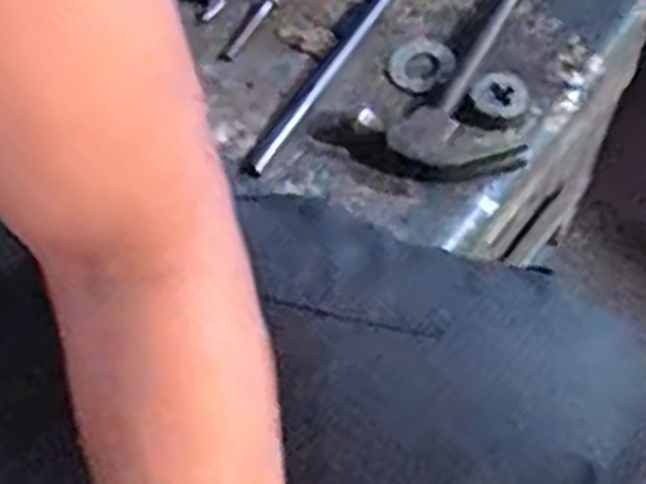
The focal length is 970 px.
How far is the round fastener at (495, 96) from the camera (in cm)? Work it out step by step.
Edges: (468, 96), (530, 96)
Physical size ≈ 3.9 cm
Size in pixels = 530 - 468 = 62 px
Depth = focal length * physical size / size in pixels = 970 * 3.9 / 62 = 61.0 cm
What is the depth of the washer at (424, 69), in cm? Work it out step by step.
Edges: (396, 87), (441, 43)
Physical size ≈ 4.2 cm
Size in pixels = sqrt((441 - 396)^2 + (87 - 43)^2) = 63 px
Depth = focal length * physical size / size in pixels = 970 * 4.2 / 63 = 64.7 cm
